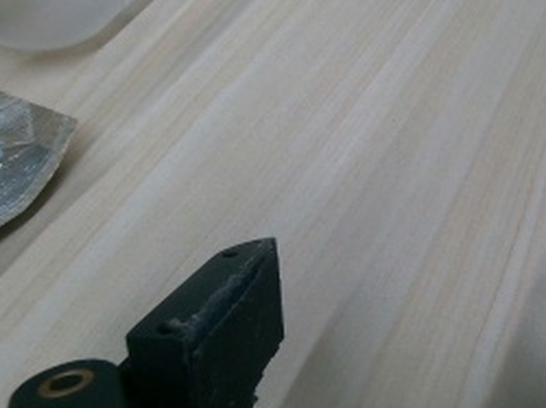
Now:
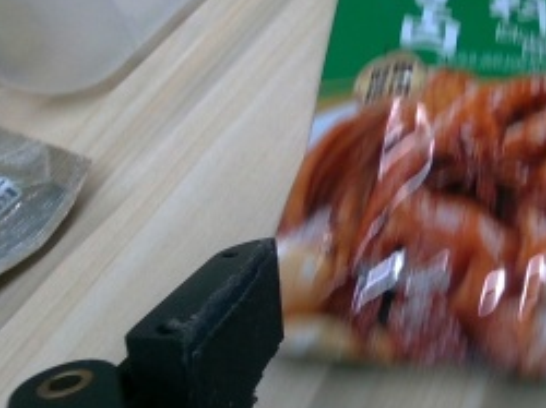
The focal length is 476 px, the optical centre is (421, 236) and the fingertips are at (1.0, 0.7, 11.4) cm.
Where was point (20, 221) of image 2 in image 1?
[1, 183]
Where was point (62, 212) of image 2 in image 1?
[46, 175]
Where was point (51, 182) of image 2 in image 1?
[34, 143]
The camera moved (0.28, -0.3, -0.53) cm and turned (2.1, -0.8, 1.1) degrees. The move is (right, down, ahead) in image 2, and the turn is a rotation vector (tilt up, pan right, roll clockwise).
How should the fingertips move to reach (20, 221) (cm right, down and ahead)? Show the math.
Same point in image 1: (1, 183)
Lens distortion: small
With the camera's turn undone = (1, 183) rotated by (-2.1, 0.8, -1.1) degrees = (13, 209)
Shift in y = 209 − 221 = -12 px
Pixels from centre = 209 − 236 = -27 px
Depth = (focal length × move down − pixels from centre × move ahead) / shift = (476 × (-0.3) − (-27) × (-0.53)) / (-12) = (-142.8 − 14.31) / (-12) = -157.11 / (-12) = 13.1 cm
Right of the camera ≈ -11.2 cm
Down from the camera ≈ -0.4 cm
Offset = (right, down, depth) − fingertips = (-11.2, -0.4, 13.1) − (1.0, 0.7, 11.4) = (-12.2, -1.1, 1.7) cm
If I closed now, would that point be between the fingertips? no
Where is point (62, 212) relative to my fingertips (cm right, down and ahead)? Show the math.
Same point in image 1: (46, 175)
Lens distortion: small
With the camera's turn undone = (46, 175) rotated by (-2.1, 0.8, -1.1) degrees = (57, 200)
Shift in y = 200 − 212 = -12 px
Pixels from centre = 200 − 236 = -36 px
Depth = (focal length × move down − pixels from centre × move ahead) / shift = (476 × (-0.3) − (-36) × (-0.53)) / (-12) = (-142.8 − 19.08) / (-12) = -161.88 / (-12) = 13.5 cm
Right of the camera = (x − centre x) × depth / focal length = (62 − 421) × 13.5 / 476 = -10.2 cm
Down from the camera = (y − centre y) × depth / focal length = (212 − 236) × 13.5 / 476 = -0.7 cm
Offset = (right, down, depth) − fingertips = (-10.2, -0.7, 13.5) − (1.0, 0.7, 11.4) = (-11.2, -1.4, 2.1) cm
If I closed now, would that point be between the fingertips? no
